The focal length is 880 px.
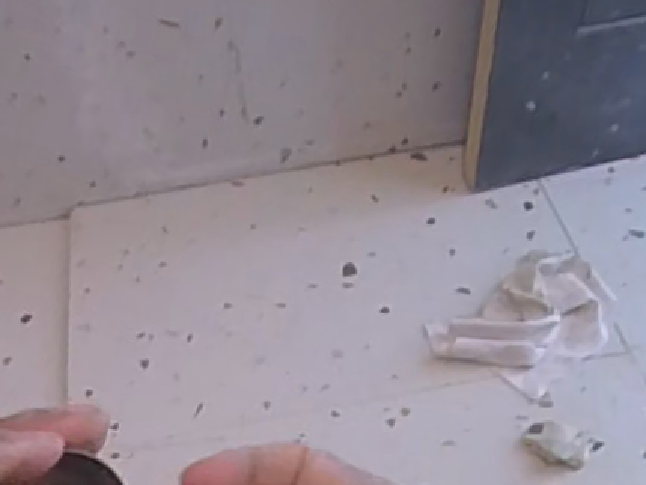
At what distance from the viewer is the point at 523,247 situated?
1.037 metres

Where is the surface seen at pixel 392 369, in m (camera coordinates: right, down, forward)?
(0.073, 0.135, 0.925)

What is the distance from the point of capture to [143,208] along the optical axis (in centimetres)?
111.8

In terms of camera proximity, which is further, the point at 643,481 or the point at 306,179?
the point at 306,179

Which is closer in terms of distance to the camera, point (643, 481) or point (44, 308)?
point (643, 481)

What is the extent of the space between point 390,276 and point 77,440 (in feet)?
2.535

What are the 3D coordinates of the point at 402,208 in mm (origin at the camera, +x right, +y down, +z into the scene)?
(100, -43, 1098)

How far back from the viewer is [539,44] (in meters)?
0.956

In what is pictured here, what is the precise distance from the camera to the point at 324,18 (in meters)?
1.006

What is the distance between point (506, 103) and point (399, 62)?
144 millimetres

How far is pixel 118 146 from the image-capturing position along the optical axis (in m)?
1.070

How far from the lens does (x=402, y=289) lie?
3.285 ft

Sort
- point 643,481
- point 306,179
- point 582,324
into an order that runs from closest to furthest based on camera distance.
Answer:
point 643,481, point 582,324, point 306,179

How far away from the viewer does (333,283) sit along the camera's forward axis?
1015 millimetres

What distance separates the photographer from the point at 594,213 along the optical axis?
1073mm

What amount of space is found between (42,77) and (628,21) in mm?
658

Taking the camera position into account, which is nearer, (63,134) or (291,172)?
(63,134)

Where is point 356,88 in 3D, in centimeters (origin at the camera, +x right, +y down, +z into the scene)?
(4.1, -19.2, 108.7)

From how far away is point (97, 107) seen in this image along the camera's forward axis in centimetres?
102.9

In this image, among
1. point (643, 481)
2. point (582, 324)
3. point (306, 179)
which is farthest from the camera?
point (306, 179)

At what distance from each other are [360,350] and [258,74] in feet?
1.146

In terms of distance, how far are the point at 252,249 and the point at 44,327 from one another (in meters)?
0.252

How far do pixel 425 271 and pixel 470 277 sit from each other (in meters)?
0.053
